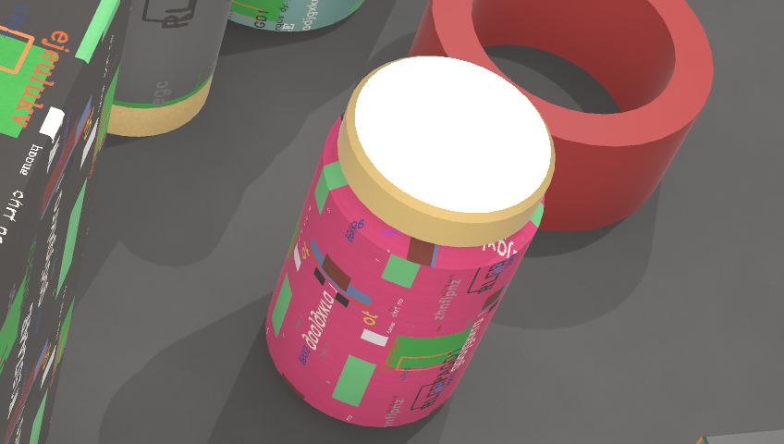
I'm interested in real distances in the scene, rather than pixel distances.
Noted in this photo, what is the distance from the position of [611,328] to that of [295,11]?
0.16 metres

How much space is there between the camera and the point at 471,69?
51.8 cm

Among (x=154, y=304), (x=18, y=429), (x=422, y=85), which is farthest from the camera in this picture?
(x=154, y=304)

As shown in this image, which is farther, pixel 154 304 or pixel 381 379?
pixel 154 304

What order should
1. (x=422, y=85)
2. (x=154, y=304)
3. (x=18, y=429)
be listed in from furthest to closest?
1. (x=154, y=304)
2. (x=422, y=85)
3. (x=18, y=429)

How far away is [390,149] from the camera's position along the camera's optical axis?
1.611 feet

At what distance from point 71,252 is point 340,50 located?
0.25 metres

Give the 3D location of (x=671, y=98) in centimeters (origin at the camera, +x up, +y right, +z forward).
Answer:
(4.3, 9.8, 62.4)

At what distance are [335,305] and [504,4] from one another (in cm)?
19.0

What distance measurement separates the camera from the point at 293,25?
655mm

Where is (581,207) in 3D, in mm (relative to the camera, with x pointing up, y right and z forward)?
(5, 67, 629)

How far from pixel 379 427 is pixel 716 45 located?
0.803ft

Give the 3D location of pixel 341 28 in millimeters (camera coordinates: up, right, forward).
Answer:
(73, -19, 673)

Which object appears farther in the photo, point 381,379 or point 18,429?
point 381,379

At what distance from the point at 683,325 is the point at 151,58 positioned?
20.6 cm

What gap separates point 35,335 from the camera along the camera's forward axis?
42.0 cm

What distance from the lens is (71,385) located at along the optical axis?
550 millimetres

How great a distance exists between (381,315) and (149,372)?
87mm

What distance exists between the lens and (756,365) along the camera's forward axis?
0.62 meters

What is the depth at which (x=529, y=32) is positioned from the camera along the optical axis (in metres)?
0.69

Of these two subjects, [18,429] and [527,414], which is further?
[527,414]

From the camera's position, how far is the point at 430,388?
550mm

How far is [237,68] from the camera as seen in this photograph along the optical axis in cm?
64.7
